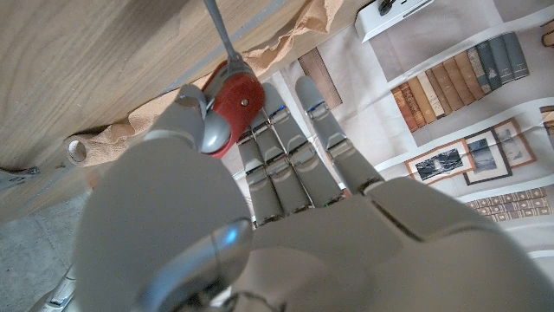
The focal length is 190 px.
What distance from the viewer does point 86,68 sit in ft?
0.639

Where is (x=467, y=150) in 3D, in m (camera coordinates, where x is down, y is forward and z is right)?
(-0.020, 0.423, 0.426)

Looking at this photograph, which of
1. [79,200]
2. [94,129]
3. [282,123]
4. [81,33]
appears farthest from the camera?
[79,200]

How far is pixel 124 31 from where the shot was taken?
173mm

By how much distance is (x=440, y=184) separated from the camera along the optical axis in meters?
0.456

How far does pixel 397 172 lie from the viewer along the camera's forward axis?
480 mm

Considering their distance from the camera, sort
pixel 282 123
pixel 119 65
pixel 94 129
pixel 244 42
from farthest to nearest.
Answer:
pixel 94 129, pixel 244 42, pixel 119 65, pixel 282 123

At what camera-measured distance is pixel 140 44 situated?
0.198 m

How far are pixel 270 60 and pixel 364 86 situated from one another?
0.265 meters

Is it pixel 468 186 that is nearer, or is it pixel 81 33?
pixel 81 33

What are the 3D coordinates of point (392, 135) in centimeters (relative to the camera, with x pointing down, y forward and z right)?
(-5.5, 46.7, 29.0)

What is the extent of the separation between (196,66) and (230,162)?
0.369 metres

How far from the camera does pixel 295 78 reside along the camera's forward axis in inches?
20.16

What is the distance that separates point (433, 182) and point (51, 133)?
0.730 metres

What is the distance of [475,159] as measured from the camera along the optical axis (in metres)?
0.421

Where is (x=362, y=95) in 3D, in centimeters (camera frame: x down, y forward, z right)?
(-14.5, 46.9, 21.8)

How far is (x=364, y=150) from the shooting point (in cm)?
49.4

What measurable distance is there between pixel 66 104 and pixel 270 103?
26.7 centimetres

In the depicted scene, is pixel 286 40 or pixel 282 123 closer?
pixel 282 123

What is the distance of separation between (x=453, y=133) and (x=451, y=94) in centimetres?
7.6

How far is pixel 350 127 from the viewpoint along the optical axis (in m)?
0.493

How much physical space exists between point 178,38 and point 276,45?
15.8 cm
